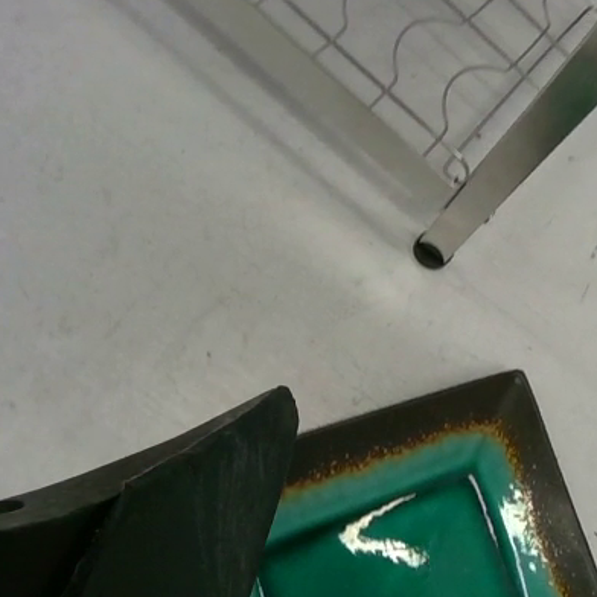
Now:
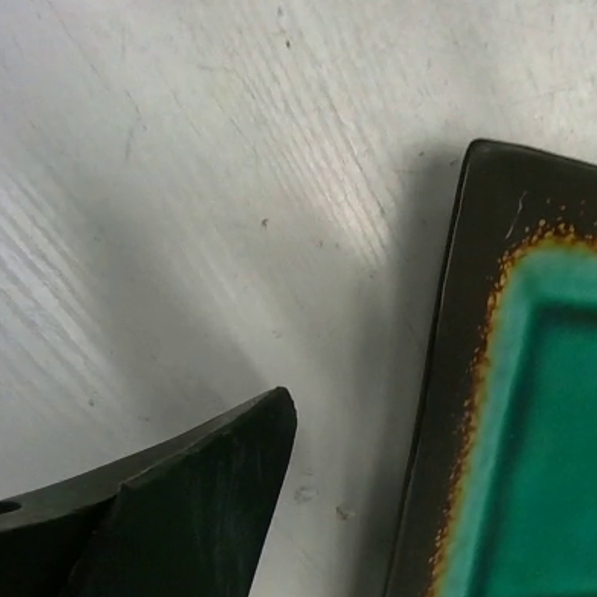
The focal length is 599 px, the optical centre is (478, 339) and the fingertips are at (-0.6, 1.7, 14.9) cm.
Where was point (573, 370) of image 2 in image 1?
[305, 582]
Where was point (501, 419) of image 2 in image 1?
out of view
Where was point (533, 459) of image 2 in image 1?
out of view
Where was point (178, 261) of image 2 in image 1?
out of view
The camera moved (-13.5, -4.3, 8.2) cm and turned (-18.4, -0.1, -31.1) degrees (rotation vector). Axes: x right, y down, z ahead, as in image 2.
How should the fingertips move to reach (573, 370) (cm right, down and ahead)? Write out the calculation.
Match in image 1: (305, 582)
Lens distortion: small
Corrected for the turn = (305, 582) rotated by (18.4, 0.1, 31.1) degrees = (268, 271)
Parallax in x = 268 - 573 = -305 px
Pixels from centre = 268 - 478 = -210 px
Depth = (focal length * move right - pixels from centre * move ahead) / parallax = (599 * (-13.5) - (-210) * 8.2) / (-305) = (-8086.5 - (-1722)) / (-305) = -6364.5 / (-305) = 20.9 cm
Right of the camera = (x - centre x) * depth / focal length = (573 - 478) * 20.9 / 599 = 3.3 cm
Down from the camera = (y - centre y) * depth / focal length = (370 - 339) * 20.9 / 599 = 1.1 cm
From the fingertips = (right, down, depth) - fingertips = (3.3, 1.1, 20.9) - (-0.6, 1.7, 14.9) = (3.9, -0.6, 6.0) cm
Between the fingers? no
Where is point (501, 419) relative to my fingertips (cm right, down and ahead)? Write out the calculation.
Match in image 1: out of view, so can't triangulate
Depth by eye ≈ 19.7 cm
Right of the camera = (x - centre x) * depth / focal length = (501 - 478) * 19.7 / 599 = 0.8 cm
Down from the camera = (y - centre y) * depth / focal length = (419 - 339) * 19.7 / 599 = 2.6 cm
From the fingertips = (right, down, depth) - fingertips = (0.8, 2.6, 19.7) - (-0.6, 1.7, 14.9) = (1.4, 0.9, 4.8) cm
Between the fingers? no
